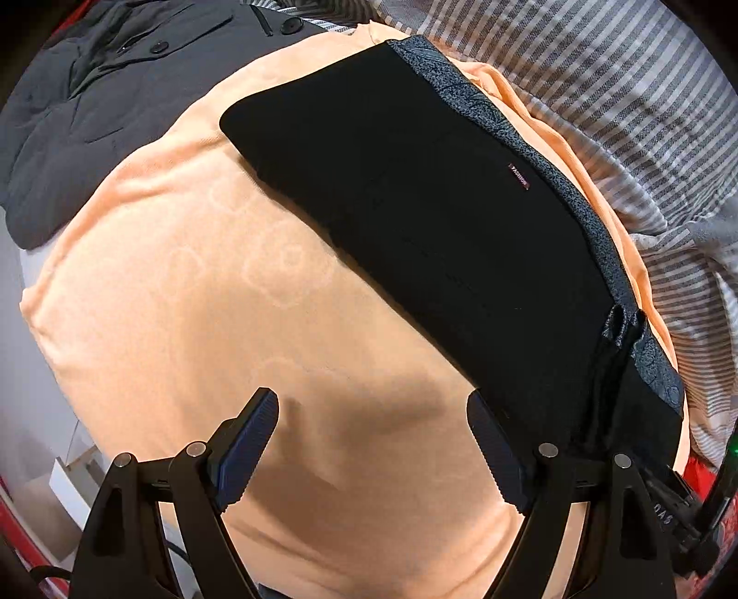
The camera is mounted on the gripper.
Which is further off, the spot at pixel [257, 523] or the spot at pixel [510, 199]? Answer in JSON.
Answer:
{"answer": "spot at pixel [510, 199]"}
which one is more distant the spot at pixel [227, 489] or the spot at pixel [286, 97]
Answer in JSON.
Answer:
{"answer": "spot at pixel [286, 97]"}
How far back from the lens is the spot at pixel [400, 268] in millimeters? No need to be exact. Answer in JSON.
Answer:
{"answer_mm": 128}
